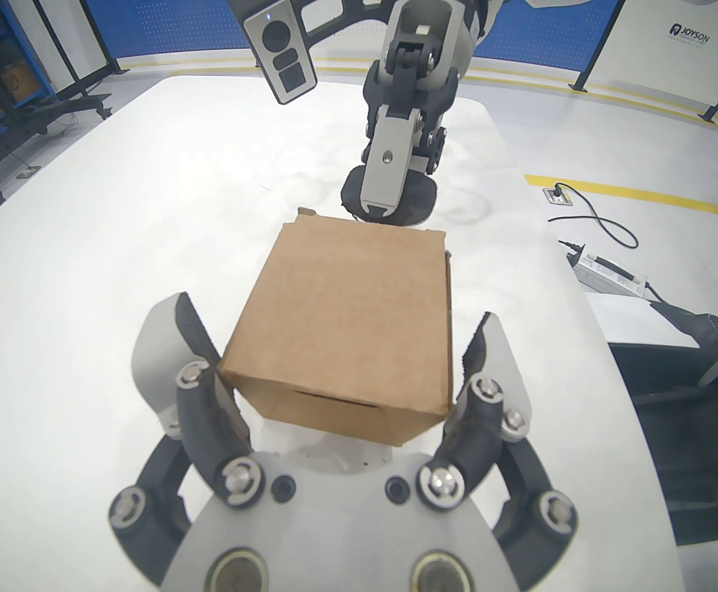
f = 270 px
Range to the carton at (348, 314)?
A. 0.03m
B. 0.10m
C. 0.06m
B

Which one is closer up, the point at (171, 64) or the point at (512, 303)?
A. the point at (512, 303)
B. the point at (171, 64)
A

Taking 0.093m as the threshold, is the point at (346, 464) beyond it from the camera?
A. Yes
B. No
A

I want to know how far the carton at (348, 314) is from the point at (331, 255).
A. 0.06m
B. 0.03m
B

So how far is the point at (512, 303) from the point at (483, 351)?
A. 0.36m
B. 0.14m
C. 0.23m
B

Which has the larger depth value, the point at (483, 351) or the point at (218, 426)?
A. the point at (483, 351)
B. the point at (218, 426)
A

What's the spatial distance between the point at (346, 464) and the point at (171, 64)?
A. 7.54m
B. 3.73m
B

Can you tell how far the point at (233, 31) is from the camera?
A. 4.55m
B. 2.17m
B

